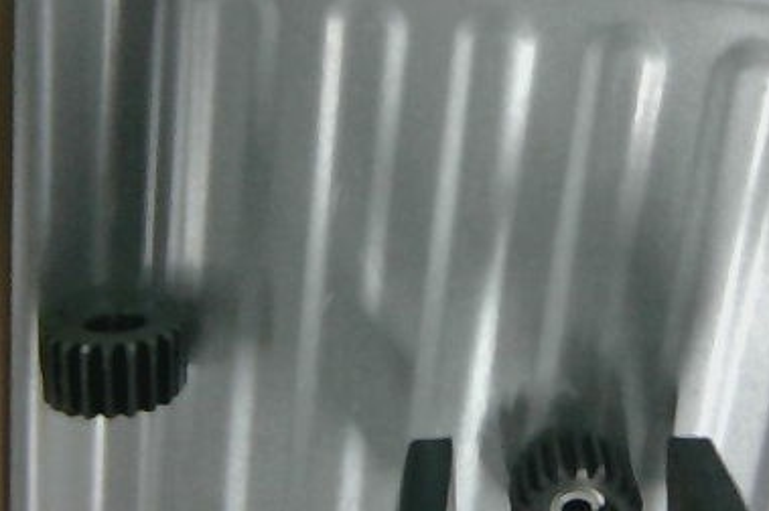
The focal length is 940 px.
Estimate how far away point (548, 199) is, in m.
0.155
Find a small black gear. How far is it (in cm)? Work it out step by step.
Position in the image: (577, 501)
Edges: (511, 510), (640, 494)
Apparent size = sqrt((640 - 511)**2 + (510 - 494)**2) = 130 px
Real size ~ 2.2 cm
Distance from the camera = focal length * real size / apparent size = 940 * 2.2 / 130 = 15.9 cm
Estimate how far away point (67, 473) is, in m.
0.170
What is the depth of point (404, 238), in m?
0.158
